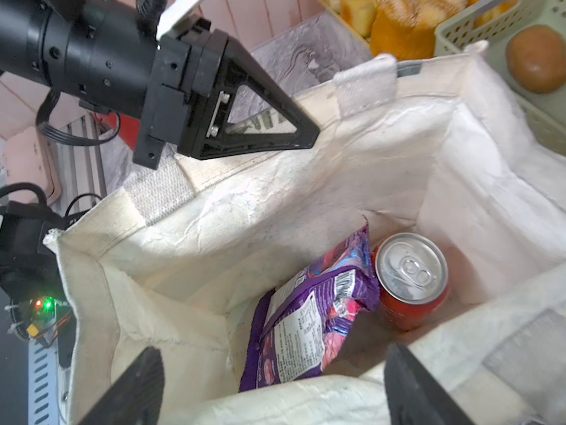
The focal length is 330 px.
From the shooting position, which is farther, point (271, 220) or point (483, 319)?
point (271, 220)

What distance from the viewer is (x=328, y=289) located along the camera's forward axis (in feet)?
0.906

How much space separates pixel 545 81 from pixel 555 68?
0.016 meters

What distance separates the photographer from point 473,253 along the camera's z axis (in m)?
0.264

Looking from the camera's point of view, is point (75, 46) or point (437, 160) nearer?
point (75, 46)

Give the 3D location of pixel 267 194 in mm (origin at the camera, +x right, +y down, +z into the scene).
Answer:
(-12, -13, 243)

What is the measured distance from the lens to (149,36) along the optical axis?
16.3cm

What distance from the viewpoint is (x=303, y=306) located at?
0.984ft

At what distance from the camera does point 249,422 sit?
0.572 ft

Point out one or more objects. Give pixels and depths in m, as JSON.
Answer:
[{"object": "red soda can", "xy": [411, 274], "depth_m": 0.277}, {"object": "purple snack packet", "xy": [309, 315], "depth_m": 0.291}]

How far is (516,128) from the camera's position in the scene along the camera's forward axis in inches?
6.85

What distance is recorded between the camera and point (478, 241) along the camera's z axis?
0.253 meters

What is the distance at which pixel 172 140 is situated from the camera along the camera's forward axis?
161 mm

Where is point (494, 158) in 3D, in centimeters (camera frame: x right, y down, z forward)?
(12.1, -3.0, 19.1)

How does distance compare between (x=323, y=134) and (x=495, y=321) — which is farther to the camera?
(x=323, y=134)

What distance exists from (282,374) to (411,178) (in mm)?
184

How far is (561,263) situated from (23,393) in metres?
0.546

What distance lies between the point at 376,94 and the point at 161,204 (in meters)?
0.157
